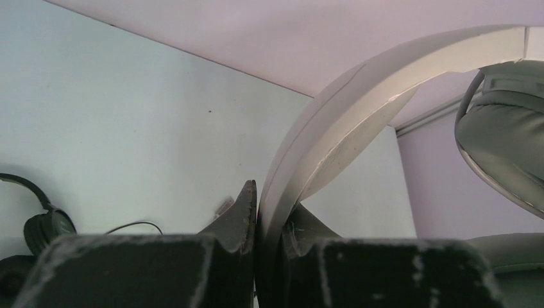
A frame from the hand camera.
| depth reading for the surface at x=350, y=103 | 0.085 metres |
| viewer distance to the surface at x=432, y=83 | 0.753 metres |
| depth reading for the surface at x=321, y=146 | 0.086 metres |
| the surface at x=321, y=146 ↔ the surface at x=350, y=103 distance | 0.016 metres |
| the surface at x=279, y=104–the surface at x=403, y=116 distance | 0.465 metres |
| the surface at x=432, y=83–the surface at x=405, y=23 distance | 0.255 metres |
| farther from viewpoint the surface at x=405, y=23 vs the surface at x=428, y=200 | The surface at x=428, y=200 |
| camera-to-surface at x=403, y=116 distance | 0.921 metres |
